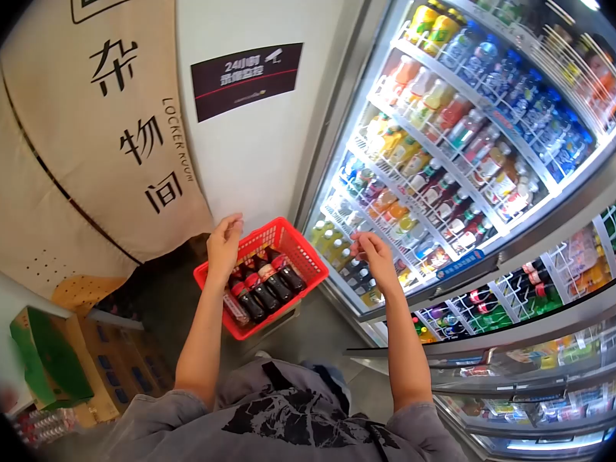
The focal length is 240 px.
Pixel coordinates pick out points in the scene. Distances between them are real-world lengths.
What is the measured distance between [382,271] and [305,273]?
21.77 inches

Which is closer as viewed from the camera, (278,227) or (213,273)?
(213,273)

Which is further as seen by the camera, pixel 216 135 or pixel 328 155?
pixel 328 155

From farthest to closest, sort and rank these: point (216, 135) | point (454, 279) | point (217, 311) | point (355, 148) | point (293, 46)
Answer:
point (355, 148)
point (454, 279)
point (216, 135)
point (293, 46)
point (217, 311)

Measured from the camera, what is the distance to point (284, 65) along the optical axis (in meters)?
0.504

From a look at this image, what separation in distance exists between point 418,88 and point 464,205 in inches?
17.43

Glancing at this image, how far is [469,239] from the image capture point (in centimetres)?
74.5

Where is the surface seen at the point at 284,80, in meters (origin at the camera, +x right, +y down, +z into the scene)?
(-0.067, -0.409, 0.551)

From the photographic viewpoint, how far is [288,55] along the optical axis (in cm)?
48.1

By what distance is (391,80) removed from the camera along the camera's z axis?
0.670m

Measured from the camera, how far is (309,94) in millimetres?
672

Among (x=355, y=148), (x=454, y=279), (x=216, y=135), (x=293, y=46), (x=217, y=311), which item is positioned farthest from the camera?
(x=355, y=148)

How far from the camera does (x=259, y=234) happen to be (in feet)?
2.812

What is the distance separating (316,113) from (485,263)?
713 mm

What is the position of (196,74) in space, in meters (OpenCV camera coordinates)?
(-0.237, -0.326, 0.380)

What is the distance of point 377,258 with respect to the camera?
17.80 inches

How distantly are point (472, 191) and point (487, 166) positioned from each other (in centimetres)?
10.2

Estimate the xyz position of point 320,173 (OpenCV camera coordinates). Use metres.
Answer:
(0.050, -0.229, 0.925)

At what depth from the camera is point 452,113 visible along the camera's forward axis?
23.63 inches

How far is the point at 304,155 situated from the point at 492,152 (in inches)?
27.63

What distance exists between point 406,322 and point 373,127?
78.3cm

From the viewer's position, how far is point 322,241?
1.471 meters

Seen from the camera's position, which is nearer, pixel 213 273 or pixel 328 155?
pixel 213 273
